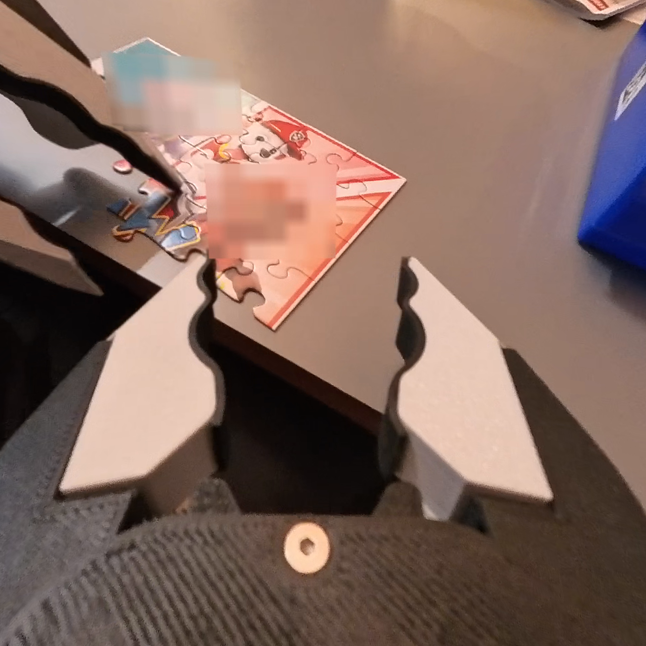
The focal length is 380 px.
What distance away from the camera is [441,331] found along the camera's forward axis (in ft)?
0.314

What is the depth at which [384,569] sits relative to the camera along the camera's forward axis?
5.1 centimetres

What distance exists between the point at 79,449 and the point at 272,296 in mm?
123

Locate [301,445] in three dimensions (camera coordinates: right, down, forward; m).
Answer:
(-0.013, 0.067, 0.217)

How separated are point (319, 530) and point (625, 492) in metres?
0.050

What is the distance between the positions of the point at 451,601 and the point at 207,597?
0.097ft

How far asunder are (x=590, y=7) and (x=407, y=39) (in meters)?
0.207

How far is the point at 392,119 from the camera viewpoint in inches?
10.09

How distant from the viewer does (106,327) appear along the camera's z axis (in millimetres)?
238

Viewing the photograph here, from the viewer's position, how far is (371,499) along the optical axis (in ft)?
0.698

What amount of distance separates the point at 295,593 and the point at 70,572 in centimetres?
3.1

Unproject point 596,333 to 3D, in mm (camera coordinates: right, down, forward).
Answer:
(138, 4, 198)

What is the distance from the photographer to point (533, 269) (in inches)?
8.32

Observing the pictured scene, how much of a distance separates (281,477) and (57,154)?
0.225 m

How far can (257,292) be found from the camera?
0.184 m

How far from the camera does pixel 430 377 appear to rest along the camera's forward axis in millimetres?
83

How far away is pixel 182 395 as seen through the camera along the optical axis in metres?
0.077

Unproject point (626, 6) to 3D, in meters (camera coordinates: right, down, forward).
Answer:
(0.306, -0.321, 0.362)
